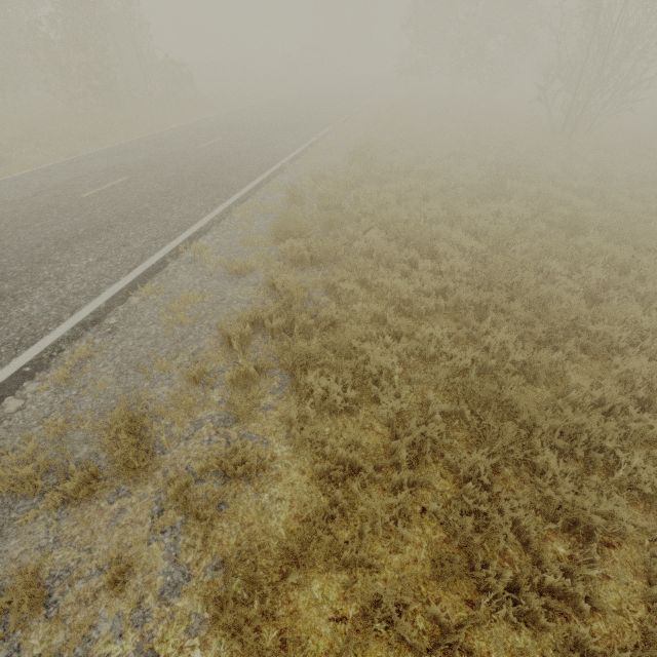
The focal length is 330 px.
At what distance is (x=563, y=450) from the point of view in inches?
154

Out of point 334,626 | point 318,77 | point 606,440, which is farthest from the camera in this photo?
point 318,77

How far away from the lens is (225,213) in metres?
8.73

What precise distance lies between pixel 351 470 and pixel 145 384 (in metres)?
2.98

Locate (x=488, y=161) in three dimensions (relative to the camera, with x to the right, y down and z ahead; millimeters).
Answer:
(6237, -6518, 12836)

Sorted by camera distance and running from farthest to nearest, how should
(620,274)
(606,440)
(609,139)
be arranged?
(609,139) > (620,274) > (606,440)

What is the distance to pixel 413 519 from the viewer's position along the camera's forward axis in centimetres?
349

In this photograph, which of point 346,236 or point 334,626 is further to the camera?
point 346,236

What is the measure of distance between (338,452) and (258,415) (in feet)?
3.87

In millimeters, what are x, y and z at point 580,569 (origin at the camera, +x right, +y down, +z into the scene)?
(2287, 2184, 2980)

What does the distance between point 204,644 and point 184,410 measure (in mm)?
2294

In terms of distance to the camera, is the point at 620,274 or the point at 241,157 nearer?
the point at 620,274

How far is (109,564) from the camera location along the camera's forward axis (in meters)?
2.96

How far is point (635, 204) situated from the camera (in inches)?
370

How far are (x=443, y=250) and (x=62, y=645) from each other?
8127 mm

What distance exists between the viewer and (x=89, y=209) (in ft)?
26.7

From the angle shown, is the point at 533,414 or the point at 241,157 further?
the point at 241,157

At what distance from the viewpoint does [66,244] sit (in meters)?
6.81

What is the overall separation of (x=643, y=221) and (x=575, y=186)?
90.7 inches

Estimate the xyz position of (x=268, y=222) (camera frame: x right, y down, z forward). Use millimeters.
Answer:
(-1571, -2780, 8594)

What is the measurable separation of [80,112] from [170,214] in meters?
14.1

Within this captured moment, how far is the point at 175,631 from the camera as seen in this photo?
2570mm

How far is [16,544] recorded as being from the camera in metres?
3.04
